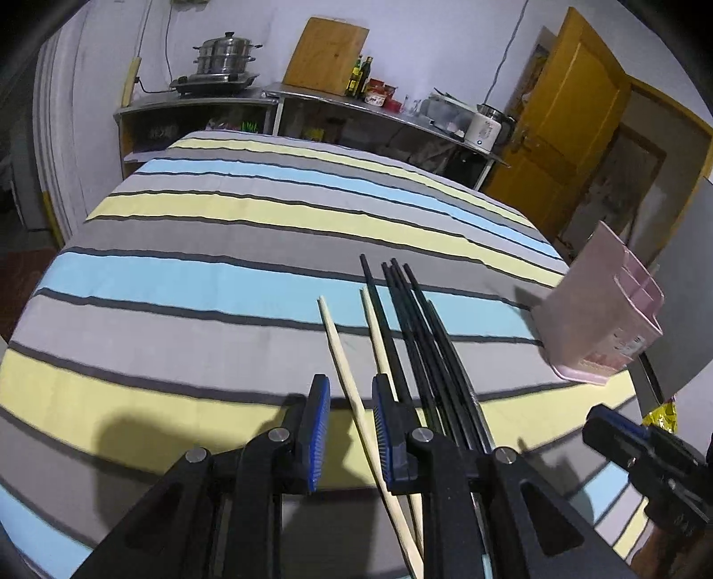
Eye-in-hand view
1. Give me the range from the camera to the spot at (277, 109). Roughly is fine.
about 32 inches
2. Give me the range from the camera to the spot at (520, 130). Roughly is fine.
about 39 inches
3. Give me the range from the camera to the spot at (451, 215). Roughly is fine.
about 14 inches
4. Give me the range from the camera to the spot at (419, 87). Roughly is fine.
about 43 inches
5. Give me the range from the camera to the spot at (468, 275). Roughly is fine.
about 11 inches
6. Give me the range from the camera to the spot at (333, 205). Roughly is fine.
about 11 inches
